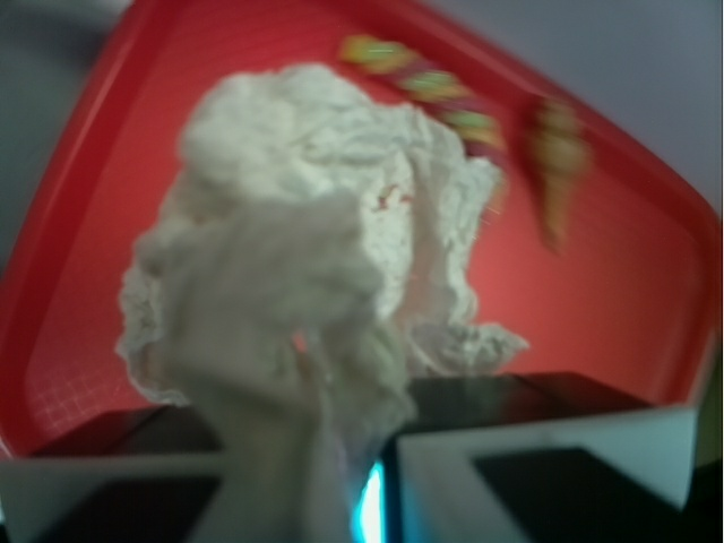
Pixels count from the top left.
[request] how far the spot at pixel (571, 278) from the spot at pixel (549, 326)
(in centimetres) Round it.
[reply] 3
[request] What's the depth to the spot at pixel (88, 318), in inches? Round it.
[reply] 7
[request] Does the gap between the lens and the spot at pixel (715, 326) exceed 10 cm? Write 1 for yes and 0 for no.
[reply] 1
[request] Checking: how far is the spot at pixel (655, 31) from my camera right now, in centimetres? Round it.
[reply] 20
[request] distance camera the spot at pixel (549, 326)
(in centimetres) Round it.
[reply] 21
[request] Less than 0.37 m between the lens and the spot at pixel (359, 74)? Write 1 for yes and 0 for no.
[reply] 1
